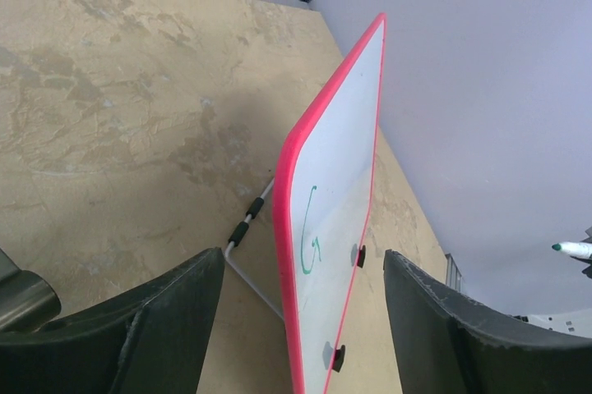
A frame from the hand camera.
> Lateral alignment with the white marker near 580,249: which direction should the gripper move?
Right
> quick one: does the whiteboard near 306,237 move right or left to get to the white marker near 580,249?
Right
